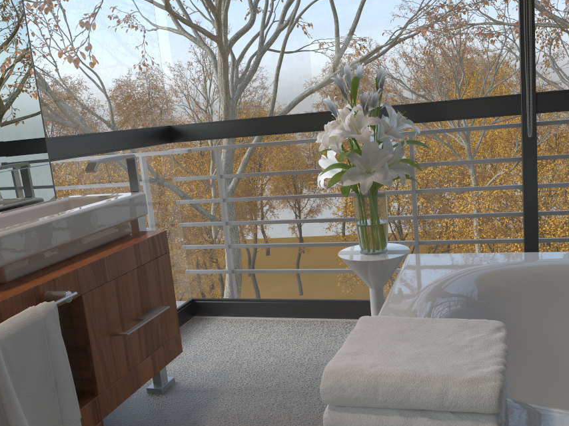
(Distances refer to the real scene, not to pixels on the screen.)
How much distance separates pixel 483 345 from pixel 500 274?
981mm

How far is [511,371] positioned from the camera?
188 centimetres

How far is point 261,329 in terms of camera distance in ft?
10.1

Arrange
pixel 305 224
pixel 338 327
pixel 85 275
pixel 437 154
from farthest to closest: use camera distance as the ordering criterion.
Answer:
1. pixel 437 154
2. pixel 305 224
3. pixel 338 327
4. pixel 85 275

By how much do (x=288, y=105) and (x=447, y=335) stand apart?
1464 cm

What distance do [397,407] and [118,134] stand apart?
2122 mm

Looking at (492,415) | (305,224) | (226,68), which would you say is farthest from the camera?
(226,68)

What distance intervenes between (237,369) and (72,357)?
3.22 ft

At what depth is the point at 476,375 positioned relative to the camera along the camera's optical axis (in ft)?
3.21

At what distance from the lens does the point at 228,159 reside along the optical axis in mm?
16440

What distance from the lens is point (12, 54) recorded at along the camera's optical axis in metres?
2.15

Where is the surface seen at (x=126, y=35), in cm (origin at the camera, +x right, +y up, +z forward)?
(-136, 153, 517)

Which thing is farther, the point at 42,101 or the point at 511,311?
the point at 42,101

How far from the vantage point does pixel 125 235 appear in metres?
2.16

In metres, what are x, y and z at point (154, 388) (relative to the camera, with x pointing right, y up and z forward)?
(-0.54, -0.73, 2.45)

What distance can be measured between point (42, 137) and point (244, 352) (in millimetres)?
1303

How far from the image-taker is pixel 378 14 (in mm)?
4664

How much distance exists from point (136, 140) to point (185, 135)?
1.13ft

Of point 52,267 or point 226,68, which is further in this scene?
point 226,68

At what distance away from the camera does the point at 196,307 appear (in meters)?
3.38

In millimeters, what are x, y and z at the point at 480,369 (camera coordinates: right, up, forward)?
(337, -271, 1005)

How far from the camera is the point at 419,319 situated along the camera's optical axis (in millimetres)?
1259
